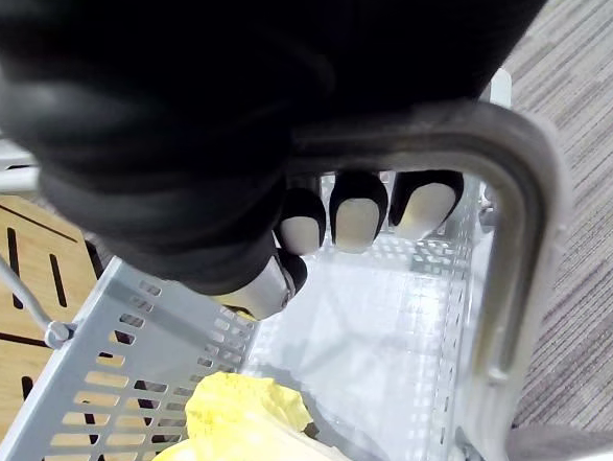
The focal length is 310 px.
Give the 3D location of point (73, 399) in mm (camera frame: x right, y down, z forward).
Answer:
(-159, 116, 203)

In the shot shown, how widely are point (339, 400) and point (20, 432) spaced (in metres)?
0.256

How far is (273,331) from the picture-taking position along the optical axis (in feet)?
1.189

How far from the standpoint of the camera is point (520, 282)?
0.074 meters

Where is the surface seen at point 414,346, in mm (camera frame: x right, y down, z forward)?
(114, 123, 330)

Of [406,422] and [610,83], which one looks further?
[610,83]

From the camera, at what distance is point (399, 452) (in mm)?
283

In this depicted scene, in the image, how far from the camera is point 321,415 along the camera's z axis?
1.015ft

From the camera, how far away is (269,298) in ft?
0.317

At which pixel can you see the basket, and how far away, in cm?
(128, 344), 24.0 cm

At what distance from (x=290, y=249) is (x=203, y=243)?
0.157 ft

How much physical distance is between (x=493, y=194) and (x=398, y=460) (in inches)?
12.15

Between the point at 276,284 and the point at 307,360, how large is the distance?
27.7cm

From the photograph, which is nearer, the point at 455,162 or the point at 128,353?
the point at 455,162

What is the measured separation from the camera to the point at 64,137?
0.044 meters

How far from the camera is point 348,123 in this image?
0.062m

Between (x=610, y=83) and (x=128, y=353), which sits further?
(x=610, y=83)

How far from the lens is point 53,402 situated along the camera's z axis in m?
0.194
